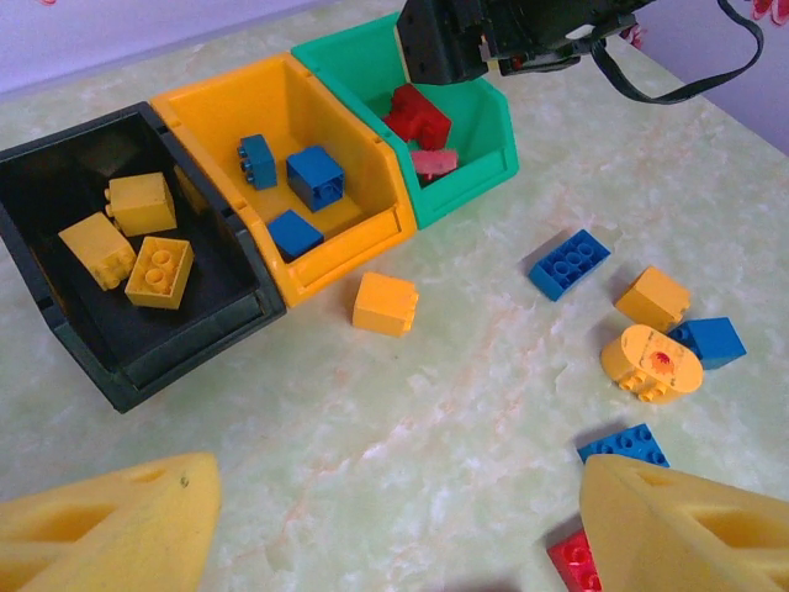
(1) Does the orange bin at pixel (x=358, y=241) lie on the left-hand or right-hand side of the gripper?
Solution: left
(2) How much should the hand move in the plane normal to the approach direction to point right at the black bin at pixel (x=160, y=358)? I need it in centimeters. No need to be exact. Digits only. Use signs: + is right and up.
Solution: [-15, -11]
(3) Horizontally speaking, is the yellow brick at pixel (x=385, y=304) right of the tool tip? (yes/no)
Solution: no
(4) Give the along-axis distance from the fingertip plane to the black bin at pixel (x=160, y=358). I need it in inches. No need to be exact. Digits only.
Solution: 7
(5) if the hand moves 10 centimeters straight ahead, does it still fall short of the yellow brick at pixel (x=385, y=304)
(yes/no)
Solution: yes
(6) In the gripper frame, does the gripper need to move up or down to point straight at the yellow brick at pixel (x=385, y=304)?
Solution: down
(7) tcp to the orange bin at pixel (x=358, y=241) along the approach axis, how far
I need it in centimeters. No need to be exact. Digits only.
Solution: 26
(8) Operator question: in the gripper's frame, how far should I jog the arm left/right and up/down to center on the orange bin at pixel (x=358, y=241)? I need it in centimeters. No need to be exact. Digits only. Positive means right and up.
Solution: [-3, -7]
